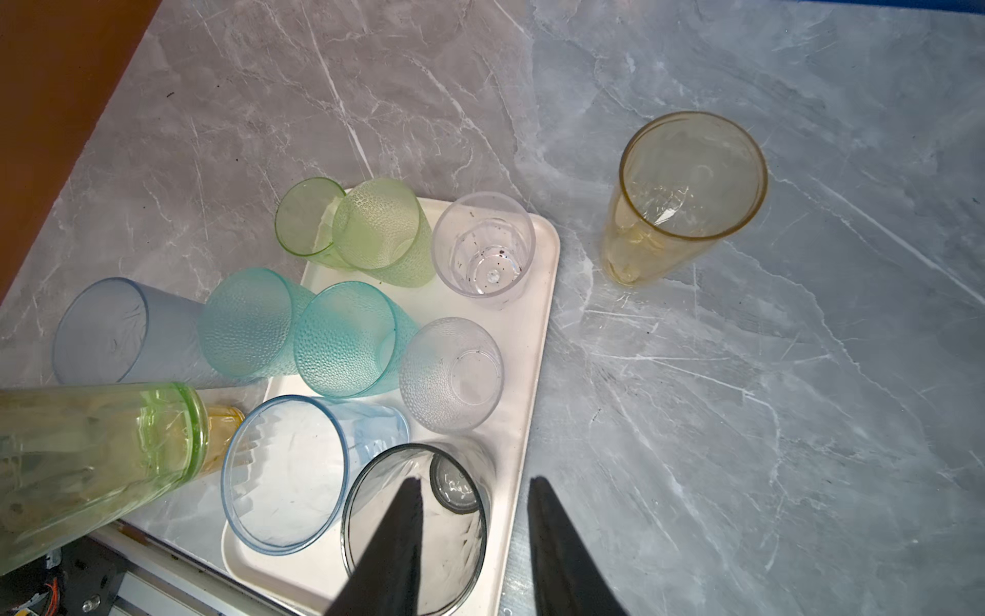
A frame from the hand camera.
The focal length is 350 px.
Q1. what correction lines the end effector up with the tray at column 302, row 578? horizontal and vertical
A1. Left by 6.5 in, down by 11.0 in.

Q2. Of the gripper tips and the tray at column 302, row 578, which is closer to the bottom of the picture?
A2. The tray at column 302, row 578.

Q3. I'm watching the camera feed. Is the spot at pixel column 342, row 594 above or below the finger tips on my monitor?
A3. Below.

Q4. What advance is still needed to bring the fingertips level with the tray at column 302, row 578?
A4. Approximately 4.7 in.

